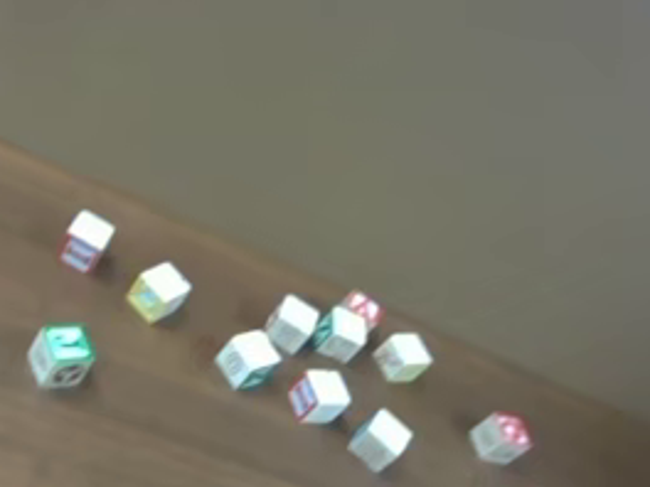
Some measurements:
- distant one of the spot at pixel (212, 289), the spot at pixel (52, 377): The spot at pixel (212, 289).
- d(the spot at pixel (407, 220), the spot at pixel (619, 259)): 7.3 in.
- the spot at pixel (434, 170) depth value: 26.8 in.
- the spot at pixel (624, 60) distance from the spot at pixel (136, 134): 14.1 in.
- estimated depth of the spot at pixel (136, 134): 25.3 in.
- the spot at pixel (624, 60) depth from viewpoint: 24.6 in.
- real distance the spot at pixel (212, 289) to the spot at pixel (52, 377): 7.6 in.
